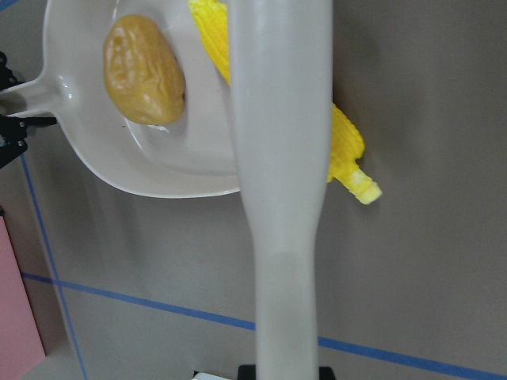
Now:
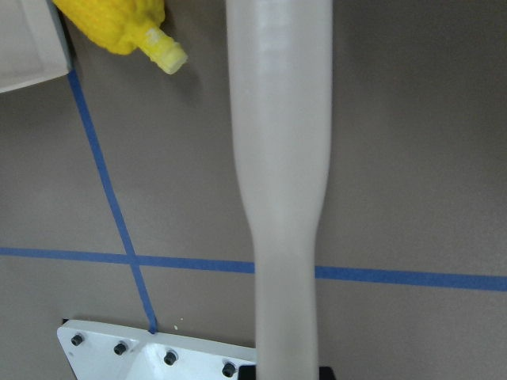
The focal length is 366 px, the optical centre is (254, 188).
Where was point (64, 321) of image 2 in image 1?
[195, 373]
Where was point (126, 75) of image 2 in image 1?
hidden
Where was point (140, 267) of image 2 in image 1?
hidden
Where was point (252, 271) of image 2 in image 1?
[400, 363]
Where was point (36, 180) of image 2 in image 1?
[198, 253]
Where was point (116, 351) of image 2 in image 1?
out of view
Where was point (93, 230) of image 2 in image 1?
[244, 302]
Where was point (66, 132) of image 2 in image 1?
[238, 221]
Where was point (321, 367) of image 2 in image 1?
on the gripper
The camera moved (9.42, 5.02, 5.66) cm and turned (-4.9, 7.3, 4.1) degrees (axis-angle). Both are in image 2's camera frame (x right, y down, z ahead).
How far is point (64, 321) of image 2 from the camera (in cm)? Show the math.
Same point in image 1: (195, 373)
Lens distortion: small
Corrected for the turn = (195, 373) rotated by (4.9, -7.3, -4.1) degrees = (162, 345)
Shift in x = 162 - 64 = 98 px
Pixels from centre = 162 - 254 = -92 px
Depth = (focal length * move right - pixels from centre * move ahead) / shift = (366 * 9.42 - (-92) * 5.66) / 98 = (3447.72 - (-520.72)) / 98 = 3968.44 / 98 = 40.5 cm
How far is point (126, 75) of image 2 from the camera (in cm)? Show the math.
Same point in image 1: hidden, so can't triangulate
Depth by eye ~ 25.7 cm
